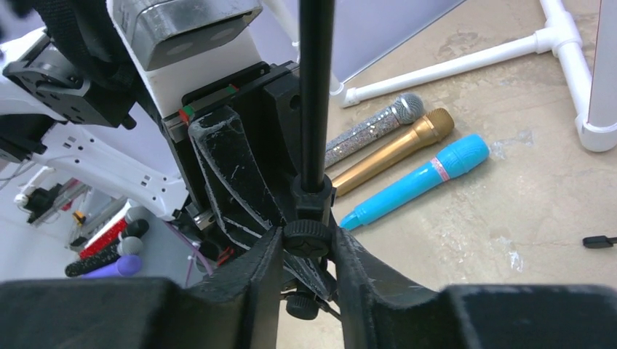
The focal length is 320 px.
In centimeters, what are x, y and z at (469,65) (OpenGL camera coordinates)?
(25.7, 18.9, -51.9)

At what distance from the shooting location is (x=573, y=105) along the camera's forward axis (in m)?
0.415

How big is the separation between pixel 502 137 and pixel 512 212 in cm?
12.0

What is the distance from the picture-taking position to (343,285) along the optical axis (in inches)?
3.42

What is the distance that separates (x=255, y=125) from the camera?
16.4 cm

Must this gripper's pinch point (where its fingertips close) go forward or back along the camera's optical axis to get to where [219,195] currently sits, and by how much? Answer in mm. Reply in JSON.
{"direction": "forward", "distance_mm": 27}

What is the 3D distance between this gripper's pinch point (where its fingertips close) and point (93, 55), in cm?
16.1

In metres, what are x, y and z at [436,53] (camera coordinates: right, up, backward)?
(0.235, 0.241, -0.604)

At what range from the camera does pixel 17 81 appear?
0.732 ft

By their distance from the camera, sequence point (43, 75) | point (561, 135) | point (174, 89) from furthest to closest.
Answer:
point (561, 135) → point (43, 75) → point (174, 89)

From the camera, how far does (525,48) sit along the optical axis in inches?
18.73

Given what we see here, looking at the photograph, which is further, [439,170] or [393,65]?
[393,65]

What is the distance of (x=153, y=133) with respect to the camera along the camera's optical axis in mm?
776

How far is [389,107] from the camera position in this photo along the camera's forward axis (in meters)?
0.534

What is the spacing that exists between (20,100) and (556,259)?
53.9 centimetres

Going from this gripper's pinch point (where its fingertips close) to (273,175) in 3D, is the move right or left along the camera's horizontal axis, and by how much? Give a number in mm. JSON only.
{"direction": "left", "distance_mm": 22}

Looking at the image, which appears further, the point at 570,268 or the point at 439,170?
the point at 439,170

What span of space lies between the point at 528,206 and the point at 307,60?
0.395 metres

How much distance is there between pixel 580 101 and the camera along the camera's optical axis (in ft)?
1.272

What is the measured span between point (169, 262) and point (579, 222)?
710 millimetres

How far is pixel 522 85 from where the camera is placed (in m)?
0.470

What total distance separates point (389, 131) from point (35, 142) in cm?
50.6

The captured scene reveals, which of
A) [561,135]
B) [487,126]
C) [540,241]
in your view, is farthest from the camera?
[487,126]

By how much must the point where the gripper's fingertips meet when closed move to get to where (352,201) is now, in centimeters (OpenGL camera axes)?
(6.5, -1.1, -37.7)

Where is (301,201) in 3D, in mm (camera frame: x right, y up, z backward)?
(-6, -10, -137)

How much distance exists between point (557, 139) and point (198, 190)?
1.453 ft

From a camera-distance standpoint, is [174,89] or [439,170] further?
[439,170]
